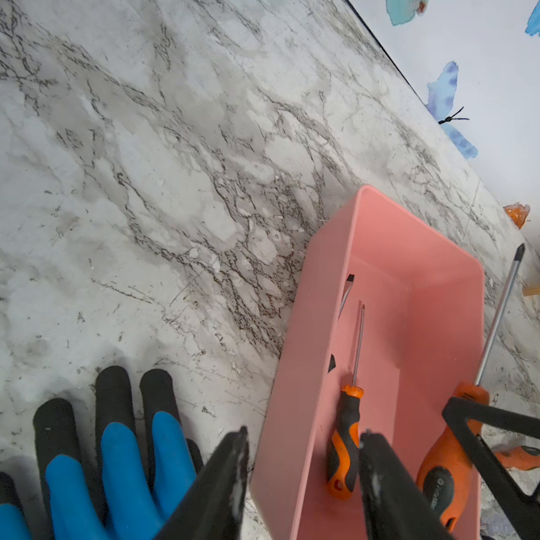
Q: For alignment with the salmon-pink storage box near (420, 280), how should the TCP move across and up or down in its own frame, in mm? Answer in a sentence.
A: Aligning the claw with the salmon-pink storage box near (420, 280) in the gripper frame takes 126 mm right and 62 mm down.
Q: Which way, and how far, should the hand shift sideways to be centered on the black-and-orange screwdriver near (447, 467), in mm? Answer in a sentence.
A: The arm's lateral step to align the jaws with the black-and-orange screwdriver near (447, 467) is 86 mm right.
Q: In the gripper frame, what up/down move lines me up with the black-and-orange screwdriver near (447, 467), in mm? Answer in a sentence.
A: In the gripper's own frame, the vertical correction needed to align with the black-and-orange screwdriver near (447, 467) is 89 mm down.
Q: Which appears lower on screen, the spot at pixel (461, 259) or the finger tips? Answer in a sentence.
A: In the shot, the finger tips appear lower than the spot at pixel (461, 259).
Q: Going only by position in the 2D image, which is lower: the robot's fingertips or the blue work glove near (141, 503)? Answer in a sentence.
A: In the 2D image, the blue work glove near (141, 503) appears lower than the robot's fingertips.
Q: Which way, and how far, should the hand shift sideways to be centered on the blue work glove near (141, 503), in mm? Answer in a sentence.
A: The arm's lateral step to align the jaws with the blue work glove near (141, 503) is 86 mm left.
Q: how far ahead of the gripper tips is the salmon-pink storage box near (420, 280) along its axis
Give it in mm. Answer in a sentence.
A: Along where the gripper points, the separation between its tips and the salmon-pink storage box near (420, 280) is 224 mm.
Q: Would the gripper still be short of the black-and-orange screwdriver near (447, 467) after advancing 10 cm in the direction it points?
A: no
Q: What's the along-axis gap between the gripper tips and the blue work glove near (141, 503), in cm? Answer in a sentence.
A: In the pointing direction, the distance still to close between the jaws and the blue work glove near (141, 503) is 3.0 cm.
